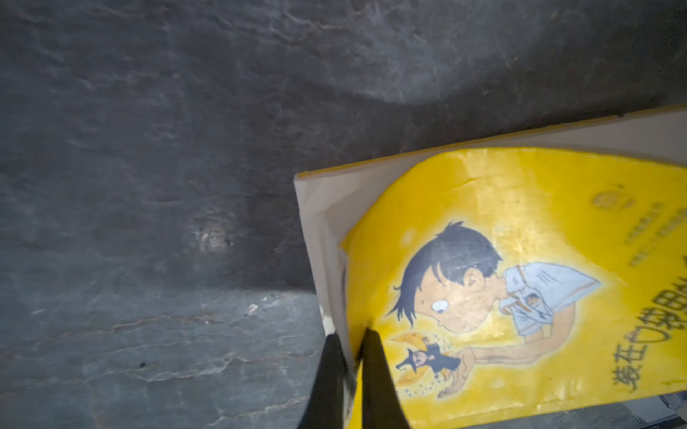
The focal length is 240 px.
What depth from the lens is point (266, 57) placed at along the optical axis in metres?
0.075

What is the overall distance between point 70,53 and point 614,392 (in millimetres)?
265

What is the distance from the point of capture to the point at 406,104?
9.0 centimetres

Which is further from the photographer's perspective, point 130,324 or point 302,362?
point 302,362

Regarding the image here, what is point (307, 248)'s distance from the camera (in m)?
0.100

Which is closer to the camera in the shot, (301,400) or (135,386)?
(135,386)

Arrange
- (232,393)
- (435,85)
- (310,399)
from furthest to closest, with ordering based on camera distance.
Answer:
(232,393)
(435,85)
(310,399)

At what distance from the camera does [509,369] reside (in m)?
0.122

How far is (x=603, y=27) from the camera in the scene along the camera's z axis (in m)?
0.097

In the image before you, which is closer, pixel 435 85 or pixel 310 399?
pixel 310 399

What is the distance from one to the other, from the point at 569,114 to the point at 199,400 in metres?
0.217

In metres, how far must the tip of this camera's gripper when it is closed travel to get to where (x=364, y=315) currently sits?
0.015

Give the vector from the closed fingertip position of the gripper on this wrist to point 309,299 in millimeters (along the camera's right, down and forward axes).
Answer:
(-17, -12, 20)

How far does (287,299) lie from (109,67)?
96mm

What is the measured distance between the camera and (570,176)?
9.7 cm

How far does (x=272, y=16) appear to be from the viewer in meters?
0.072

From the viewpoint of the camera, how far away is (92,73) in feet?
0.221

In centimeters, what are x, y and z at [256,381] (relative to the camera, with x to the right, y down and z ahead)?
(-4.8, 8.3, 12.5)

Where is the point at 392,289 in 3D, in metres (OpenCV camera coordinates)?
(0.018, 0.030, 0.100)

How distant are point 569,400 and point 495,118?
0.148 meters

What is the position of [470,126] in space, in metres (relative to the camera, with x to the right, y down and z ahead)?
(0.050, -0.032, 0.100)

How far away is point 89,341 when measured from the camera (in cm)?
9.6

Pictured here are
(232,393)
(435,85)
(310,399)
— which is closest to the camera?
(310,399)

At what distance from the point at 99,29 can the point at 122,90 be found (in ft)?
0.045

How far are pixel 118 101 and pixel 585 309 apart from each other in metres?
0.201

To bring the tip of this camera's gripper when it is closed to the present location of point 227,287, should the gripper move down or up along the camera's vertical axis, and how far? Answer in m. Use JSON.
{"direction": "up", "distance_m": 0.021}

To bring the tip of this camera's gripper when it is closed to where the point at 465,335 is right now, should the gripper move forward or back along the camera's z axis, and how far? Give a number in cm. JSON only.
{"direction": "forward", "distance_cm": 1.9}
